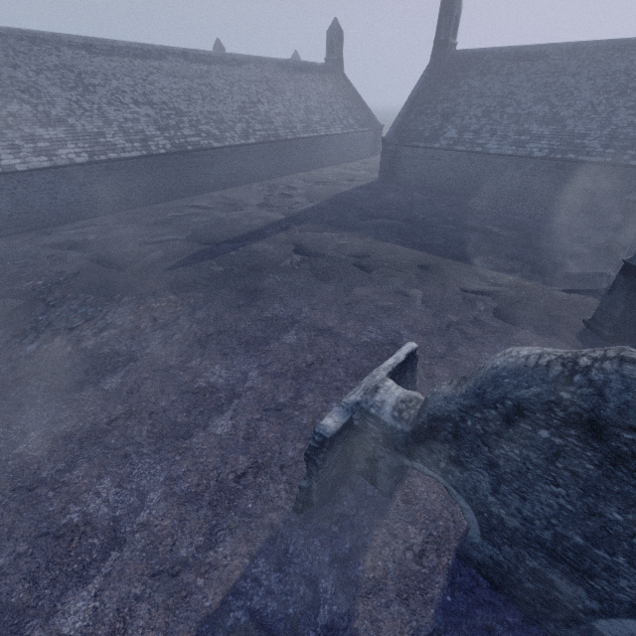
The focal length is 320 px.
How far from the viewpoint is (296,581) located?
473 cm

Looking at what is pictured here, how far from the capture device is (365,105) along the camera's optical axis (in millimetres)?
38094

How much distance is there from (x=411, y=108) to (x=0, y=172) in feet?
89.7

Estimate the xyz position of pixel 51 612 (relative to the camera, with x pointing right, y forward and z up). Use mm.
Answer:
(-3723, 4438, -4112)

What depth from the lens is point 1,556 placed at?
4980 millimetres

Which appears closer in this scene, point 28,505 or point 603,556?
point 603,556

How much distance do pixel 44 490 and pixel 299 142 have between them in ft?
102

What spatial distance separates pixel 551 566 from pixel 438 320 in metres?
7.20

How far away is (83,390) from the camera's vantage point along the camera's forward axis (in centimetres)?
780

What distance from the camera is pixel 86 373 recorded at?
27.1 ft

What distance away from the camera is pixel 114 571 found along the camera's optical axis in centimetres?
482

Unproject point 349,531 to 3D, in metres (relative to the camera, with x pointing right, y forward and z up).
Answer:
(0.52, 5.29, -3.55)

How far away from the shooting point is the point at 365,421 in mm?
5121

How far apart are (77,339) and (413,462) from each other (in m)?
9.87

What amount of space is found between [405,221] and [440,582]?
17.2 meters

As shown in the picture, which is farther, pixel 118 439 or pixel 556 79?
pixel 556 79

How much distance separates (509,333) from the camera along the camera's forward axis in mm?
9773

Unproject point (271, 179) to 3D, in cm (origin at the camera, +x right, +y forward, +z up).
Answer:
(-405, 2789, 1216)

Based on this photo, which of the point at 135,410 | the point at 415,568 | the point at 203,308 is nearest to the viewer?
the point at 415,568

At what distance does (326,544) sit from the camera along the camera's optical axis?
16.9 feet

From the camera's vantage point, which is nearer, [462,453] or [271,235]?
[462,453]

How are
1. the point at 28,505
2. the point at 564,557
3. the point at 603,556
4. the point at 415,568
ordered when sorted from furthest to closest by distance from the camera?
the point at 28,505 → the point at 415,568 → the point at 564,557 → the point at 603,556

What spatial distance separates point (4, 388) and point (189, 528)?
6380mm
